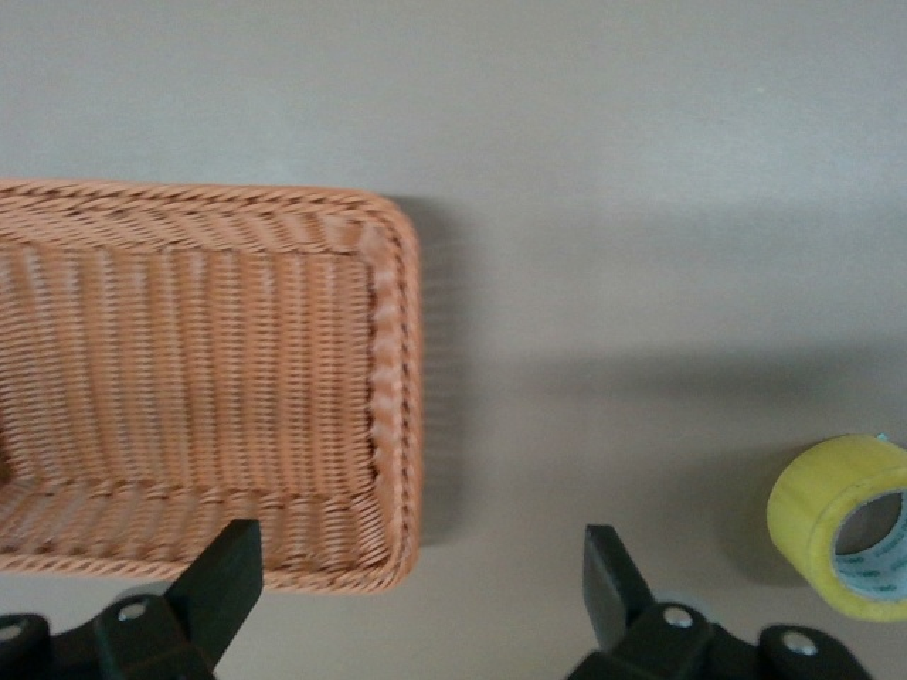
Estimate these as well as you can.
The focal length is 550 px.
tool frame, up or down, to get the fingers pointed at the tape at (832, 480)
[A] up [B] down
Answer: [B]
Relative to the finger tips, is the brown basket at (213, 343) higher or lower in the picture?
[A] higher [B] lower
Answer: [A]
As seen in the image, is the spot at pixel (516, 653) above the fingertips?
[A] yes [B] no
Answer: [B]
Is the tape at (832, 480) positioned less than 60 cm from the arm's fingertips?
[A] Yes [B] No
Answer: [A]
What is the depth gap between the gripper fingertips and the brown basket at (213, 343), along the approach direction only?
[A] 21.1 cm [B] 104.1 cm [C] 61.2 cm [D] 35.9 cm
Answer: [A]
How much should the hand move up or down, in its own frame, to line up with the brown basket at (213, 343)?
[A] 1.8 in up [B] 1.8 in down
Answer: [A]
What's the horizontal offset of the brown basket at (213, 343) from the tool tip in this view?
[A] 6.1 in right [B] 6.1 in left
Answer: [B]
